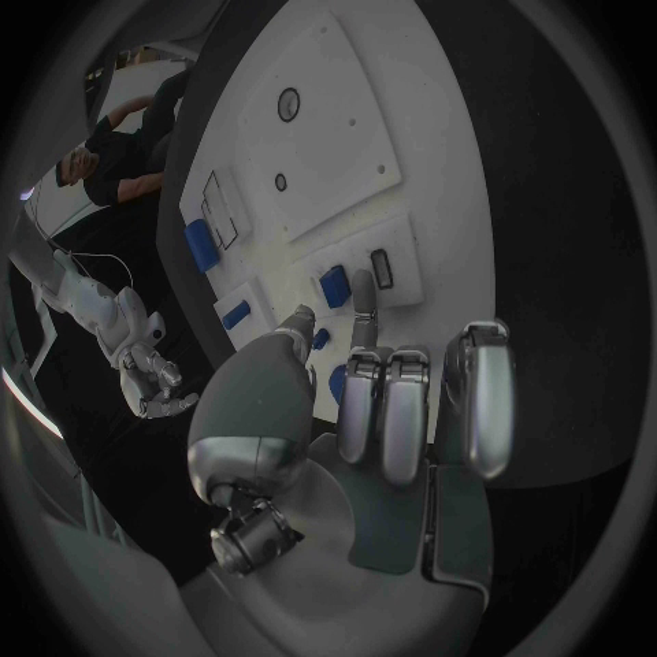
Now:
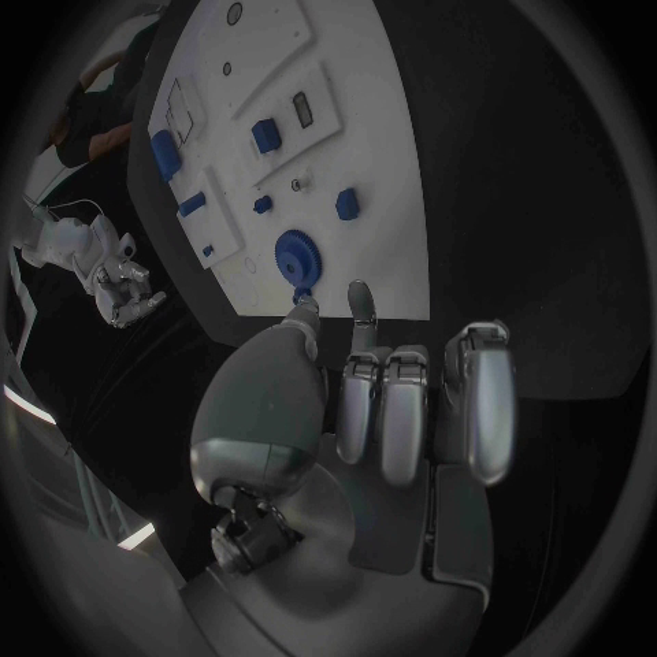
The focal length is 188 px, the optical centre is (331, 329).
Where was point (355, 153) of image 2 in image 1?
[432, 321]
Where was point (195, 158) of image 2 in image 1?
[236, 260]
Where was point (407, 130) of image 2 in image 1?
[488, 309]
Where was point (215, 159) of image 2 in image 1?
[262, 272]
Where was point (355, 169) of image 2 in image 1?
[429, 334]
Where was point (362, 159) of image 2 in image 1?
[438, 328]
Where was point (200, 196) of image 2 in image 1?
[244, 306]
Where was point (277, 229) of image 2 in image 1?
[333, 359]
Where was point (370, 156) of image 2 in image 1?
[447, 327]
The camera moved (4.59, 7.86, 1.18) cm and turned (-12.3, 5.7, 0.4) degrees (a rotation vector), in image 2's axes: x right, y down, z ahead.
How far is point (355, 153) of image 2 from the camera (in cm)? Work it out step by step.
Same point in image 1: (432, 321)
Lens distortion: too large to triangulate
Estimated depth ~ 12.6 cm
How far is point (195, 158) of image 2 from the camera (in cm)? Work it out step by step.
Same point in image 1: (236, 260)
Lens distortion: too large to triangulate
Estimated depth ~ 18.4 cm
